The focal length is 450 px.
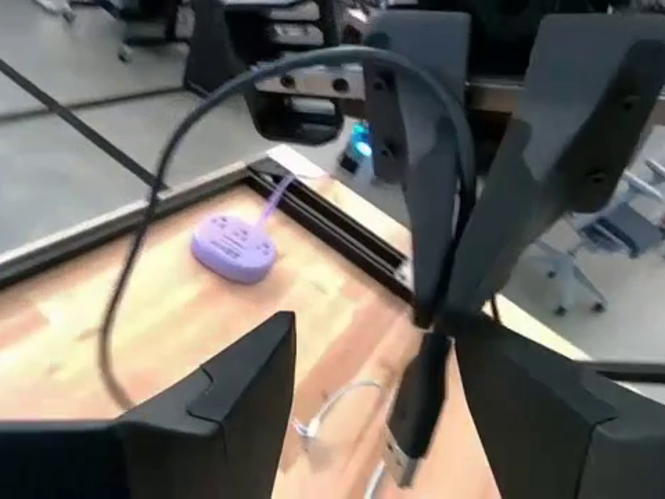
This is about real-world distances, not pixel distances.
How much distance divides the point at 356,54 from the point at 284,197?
23.45 inches

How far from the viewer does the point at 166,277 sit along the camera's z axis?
0.522 metres

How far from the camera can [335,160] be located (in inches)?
105.50

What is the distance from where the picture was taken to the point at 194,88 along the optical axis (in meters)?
2.947

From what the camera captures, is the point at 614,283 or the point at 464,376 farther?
the point at 614,283

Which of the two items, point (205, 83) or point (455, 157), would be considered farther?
point (205, 83)

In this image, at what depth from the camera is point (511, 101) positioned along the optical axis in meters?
0.122

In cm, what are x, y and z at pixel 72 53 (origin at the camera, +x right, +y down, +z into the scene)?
(-155.5, -117.3, 266.9)

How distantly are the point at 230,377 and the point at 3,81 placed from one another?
2834mm

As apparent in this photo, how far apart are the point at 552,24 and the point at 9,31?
3.350 meters

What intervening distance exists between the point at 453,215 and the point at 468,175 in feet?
0.036

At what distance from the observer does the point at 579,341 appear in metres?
2.223

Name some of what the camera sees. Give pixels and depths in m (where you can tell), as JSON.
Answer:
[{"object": "plug", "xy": [420, 394], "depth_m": 0.115}, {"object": "black USB cable", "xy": [153, 194]}]

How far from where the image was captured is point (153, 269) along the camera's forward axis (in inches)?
20.62

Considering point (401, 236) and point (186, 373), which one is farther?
point (401, 236)

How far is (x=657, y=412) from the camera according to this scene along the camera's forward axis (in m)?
0.061

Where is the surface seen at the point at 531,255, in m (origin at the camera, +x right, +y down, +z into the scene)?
(1.171, 0.037, 2.638)

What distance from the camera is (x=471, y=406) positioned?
0.094 meters
